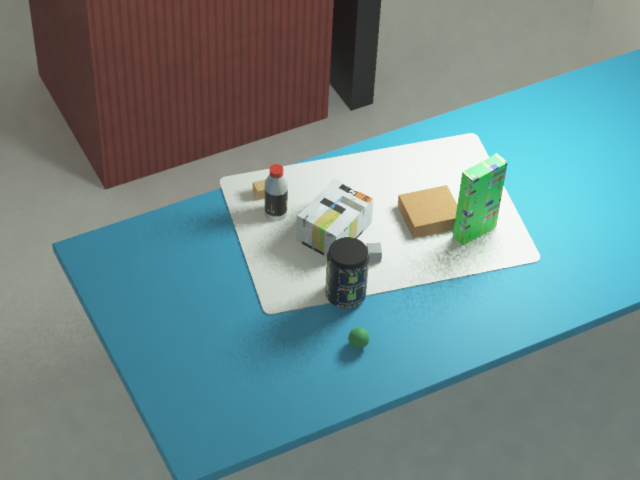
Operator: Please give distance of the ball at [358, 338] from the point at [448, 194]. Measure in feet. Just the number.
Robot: 1.5
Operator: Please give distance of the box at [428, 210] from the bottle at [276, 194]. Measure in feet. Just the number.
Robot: 1.1
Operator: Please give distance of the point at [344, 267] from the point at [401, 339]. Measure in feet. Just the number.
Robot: 0.6
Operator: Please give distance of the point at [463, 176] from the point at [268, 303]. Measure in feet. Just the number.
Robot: 1.6
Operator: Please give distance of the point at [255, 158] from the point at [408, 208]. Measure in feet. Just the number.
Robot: 4.1
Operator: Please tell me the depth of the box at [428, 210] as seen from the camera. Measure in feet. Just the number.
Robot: 10.4
